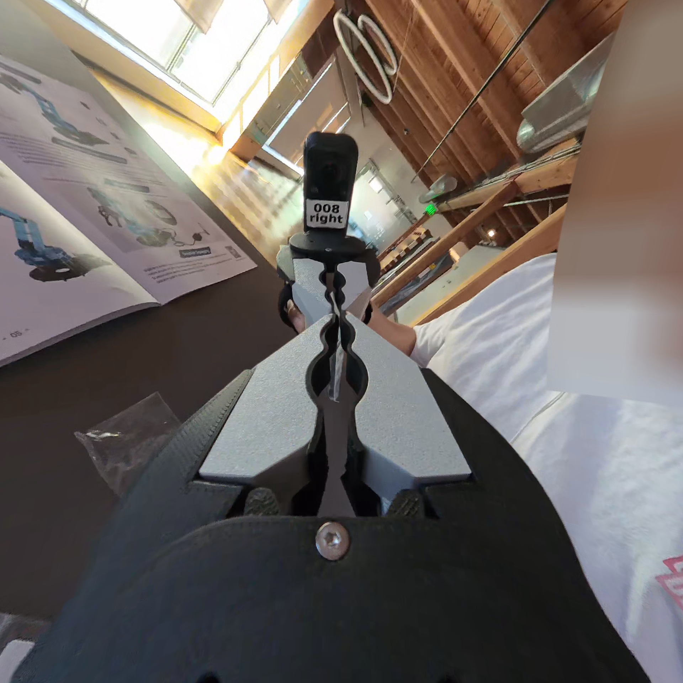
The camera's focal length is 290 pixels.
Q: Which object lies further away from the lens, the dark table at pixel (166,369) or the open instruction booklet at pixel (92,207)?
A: The open instruction booklet.
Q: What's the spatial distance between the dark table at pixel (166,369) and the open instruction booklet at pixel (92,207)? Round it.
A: Around 16 cm.
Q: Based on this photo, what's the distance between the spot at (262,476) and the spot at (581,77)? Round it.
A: Around 304 cm.
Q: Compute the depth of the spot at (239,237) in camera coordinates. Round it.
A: Around 44 cm.
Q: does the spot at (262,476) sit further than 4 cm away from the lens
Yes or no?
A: Yes.
